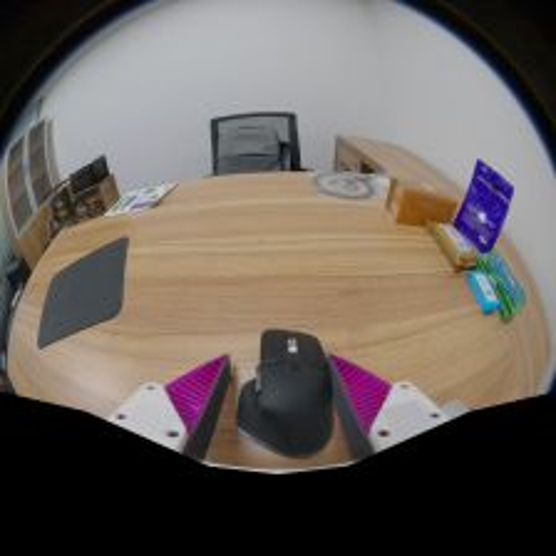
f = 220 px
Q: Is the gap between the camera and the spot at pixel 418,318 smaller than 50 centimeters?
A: Yep.
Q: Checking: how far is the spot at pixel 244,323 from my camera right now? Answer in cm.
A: 23.1 centimeters.
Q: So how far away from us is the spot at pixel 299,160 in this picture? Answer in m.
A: 0.930 meters.
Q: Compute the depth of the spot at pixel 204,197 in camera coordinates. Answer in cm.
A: 44.9 centimeters.
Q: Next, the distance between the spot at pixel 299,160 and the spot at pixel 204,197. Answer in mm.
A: 667 millimeters.
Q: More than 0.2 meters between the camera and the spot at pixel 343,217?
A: Yep.
